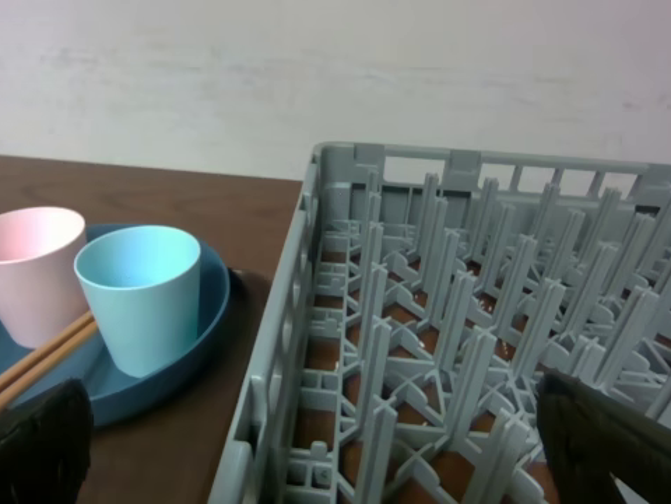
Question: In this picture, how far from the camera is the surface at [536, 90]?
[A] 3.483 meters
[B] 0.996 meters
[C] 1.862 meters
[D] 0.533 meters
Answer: D

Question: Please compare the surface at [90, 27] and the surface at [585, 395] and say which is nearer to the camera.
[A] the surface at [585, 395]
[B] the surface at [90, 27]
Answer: A

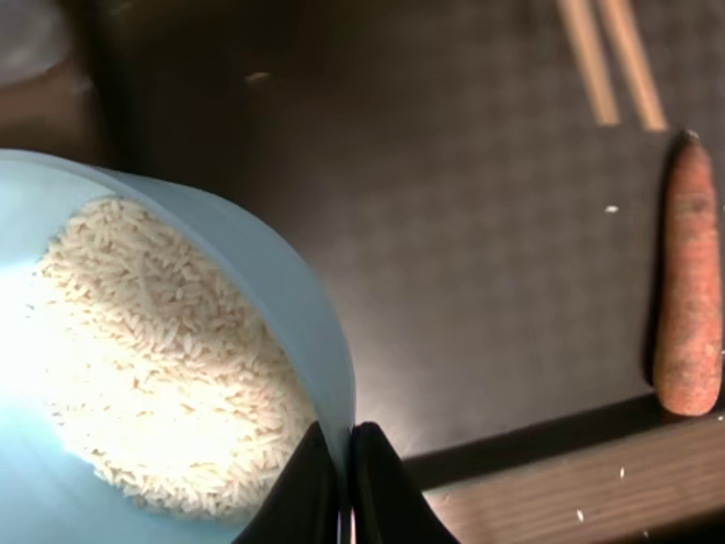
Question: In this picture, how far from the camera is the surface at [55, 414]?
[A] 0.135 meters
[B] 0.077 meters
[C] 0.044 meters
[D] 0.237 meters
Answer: A

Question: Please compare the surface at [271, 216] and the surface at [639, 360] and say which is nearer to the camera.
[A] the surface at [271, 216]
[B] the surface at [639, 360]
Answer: A

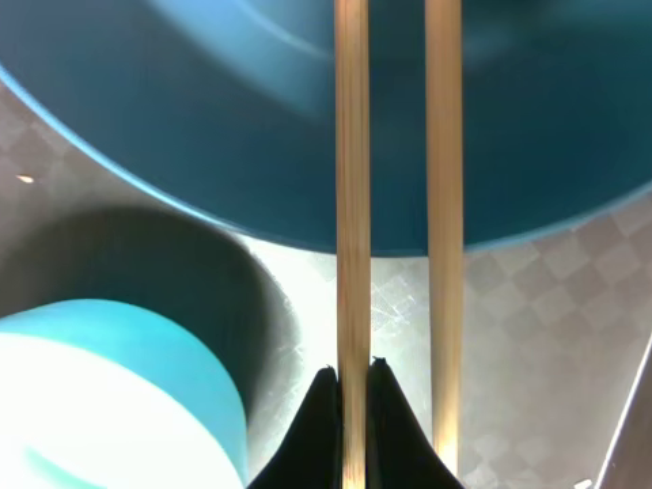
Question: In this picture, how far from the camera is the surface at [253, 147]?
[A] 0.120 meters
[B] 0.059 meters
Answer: A

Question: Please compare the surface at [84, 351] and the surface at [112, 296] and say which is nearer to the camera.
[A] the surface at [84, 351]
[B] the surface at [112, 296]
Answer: A

